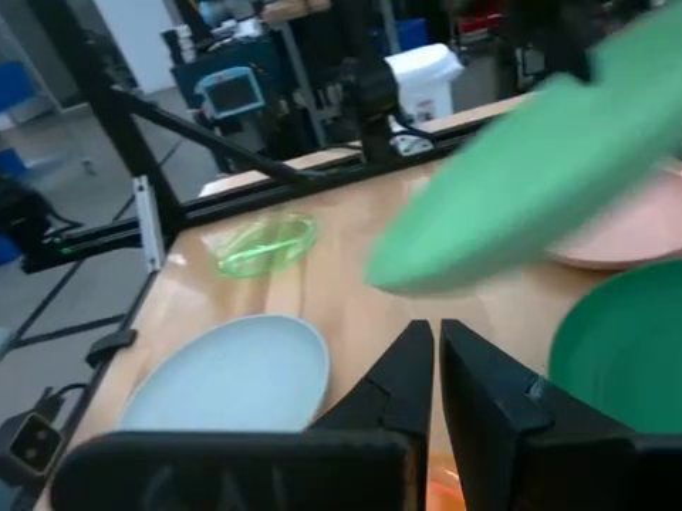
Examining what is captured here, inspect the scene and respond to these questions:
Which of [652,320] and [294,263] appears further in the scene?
[294,263]

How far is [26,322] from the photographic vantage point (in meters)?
2.239

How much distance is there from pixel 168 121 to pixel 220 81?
1.696 metres

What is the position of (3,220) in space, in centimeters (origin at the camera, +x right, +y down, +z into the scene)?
(-50.3, -5.2, 73.4)

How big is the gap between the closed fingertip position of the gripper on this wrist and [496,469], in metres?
0.045

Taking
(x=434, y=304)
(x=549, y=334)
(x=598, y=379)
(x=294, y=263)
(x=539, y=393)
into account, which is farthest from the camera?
(x=294, y=263)

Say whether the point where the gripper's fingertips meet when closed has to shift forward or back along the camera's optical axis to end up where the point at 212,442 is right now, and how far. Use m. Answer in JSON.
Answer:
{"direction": "back", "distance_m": 0.073}

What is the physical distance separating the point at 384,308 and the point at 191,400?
19.9 cm

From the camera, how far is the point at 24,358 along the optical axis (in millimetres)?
2022

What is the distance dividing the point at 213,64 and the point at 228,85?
11.4 cm

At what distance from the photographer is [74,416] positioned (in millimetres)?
468

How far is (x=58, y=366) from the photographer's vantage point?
190.1 cm

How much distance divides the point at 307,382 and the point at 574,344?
22.4 cm

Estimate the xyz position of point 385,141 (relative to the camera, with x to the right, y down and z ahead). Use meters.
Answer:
(0.071, -0.178, 0.705)

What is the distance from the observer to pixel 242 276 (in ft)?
1.928

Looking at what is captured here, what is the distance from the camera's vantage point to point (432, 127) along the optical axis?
761 mm

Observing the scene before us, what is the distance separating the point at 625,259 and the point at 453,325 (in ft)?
1.196

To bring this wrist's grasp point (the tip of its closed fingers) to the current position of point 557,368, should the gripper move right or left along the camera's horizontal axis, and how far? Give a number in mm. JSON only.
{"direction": "right", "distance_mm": 131}

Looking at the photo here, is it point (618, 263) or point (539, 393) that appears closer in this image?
point (539, 393)

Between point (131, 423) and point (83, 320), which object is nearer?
point (131, 423)

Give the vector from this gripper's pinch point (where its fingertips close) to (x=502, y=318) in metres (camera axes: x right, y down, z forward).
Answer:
(0.125, 0.039, 0.293)

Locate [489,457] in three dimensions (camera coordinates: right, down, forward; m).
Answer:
(0.023, 0.031, 0.067)

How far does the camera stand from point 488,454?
68 mm

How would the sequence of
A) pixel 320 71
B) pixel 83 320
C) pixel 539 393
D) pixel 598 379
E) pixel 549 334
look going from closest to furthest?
pixel 539 393
pixel 598 379
pixel 549 334
pixel 83 320
pixel 320 71

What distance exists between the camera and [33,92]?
3.545 metres

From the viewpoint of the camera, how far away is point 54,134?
13.011 feet

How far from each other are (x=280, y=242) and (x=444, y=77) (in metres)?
1.620
